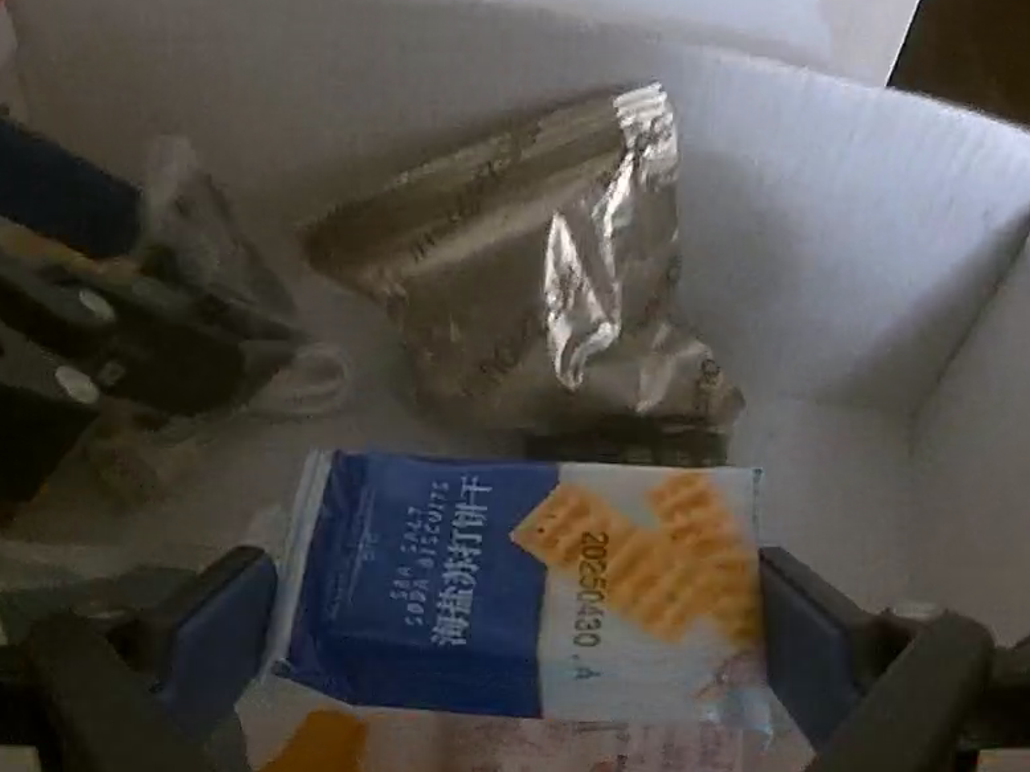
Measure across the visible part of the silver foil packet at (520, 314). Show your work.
Real span ≈ 7.5 cm
Endpoints: (480, 140), (549, 434)
Span in pixels = √((549 - 480)² + (434 - 140)²) = 302 px
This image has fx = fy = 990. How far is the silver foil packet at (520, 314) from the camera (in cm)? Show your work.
Distance from the camera = focal length · real span / span in pixels = 990 · 7.5 / 302 = 24.6 cm
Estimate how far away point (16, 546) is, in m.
0.223
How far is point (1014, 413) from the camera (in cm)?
21.1
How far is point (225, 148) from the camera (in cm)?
25.5
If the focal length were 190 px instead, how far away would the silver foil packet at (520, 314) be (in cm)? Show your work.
Distance from the camera = focal length · real span / span in pixels = 190 · 7.5 / 302 = 4.7 cm
